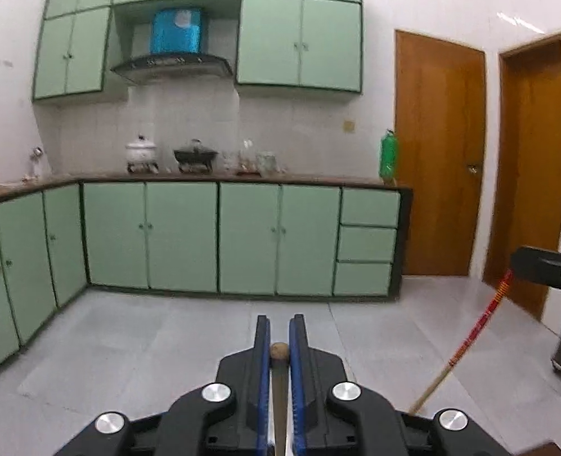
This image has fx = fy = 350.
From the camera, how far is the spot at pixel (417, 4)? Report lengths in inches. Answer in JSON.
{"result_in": 90.7}
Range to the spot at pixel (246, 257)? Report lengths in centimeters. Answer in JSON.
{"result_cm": 216.2}
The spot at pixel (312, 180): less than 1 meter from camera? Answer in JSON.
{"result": false}
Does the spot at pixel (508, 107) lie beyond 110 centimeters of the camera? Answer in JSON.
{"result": true}
